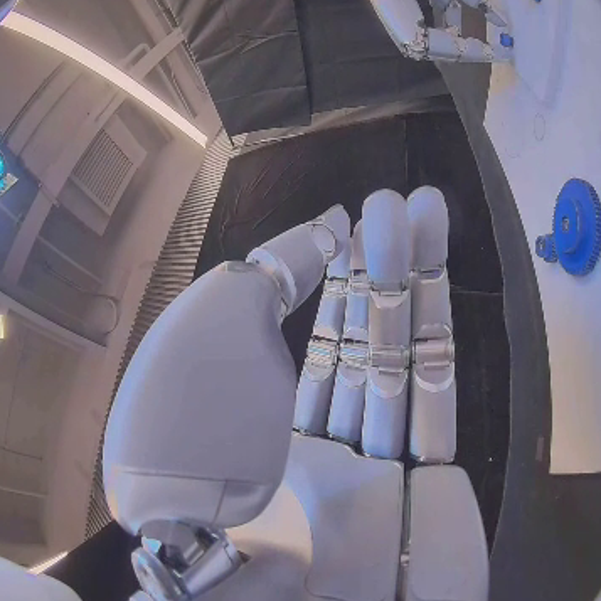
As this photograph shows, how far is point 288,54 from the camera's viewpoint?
2.647 ft

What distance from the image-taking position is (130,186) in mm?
1333

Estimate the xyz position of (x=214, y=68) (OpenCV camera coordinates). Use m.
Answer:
(-0.401, -0.913, 0.853)

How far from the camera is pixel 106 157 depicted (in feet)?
3.67

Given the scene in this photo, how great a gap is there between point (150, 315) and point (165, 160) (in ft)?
3.73

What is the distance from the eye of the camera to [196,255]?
3.337 feet

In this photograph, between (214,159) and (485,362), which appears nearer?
(485,362)

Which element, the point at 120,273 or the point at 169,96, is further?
the point at 169,96

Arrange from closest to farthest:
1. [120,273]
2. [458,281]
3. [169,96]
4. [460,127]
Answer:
[458,281] < [460,127] < [120,273] < [169,96]

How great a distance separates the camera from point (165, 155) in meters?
1.53

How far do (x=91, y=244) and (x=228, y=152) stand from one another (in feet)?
3.53

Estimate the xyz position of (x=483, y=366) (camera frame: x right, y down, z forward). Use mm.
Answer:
(491, 137, 494)

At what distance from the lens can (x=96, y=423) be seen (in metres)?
0.88

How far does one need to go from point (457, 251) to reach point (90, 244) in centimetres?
199.1

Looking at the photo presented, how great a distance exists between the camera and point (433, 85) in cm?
76.6

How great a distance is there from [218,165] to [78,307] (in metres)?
1.18

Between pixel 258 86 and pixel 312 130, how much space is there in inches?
12.74

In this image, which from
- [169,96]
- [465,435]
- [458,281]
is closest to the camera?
[465,435]

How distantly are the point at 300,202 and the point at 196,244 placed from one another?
0.55m

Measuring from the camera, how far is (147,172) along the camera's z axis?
4.717 ft

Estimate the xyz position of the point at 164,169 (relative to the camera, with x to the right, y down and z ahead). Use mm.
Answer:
(-1046, -827, 1475)

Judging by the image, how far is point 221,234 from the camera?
98.7 centimetres
